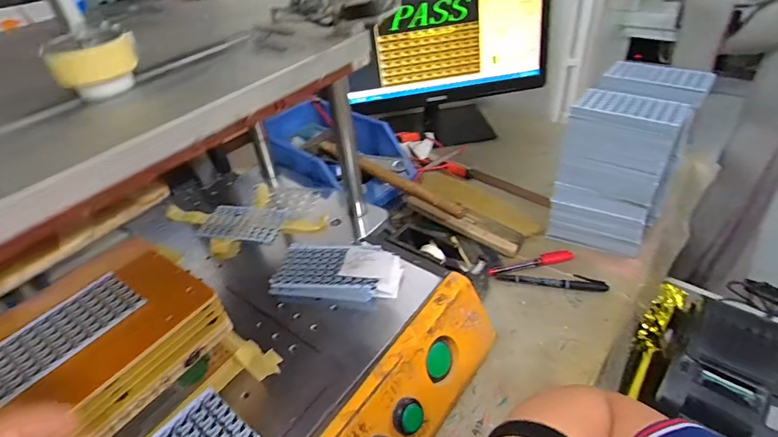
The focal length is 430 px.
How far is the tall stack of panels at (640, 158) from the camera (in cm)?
58.6
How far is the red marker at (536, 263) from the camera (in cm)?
60.2
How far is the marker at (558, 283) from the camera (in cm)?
57.7
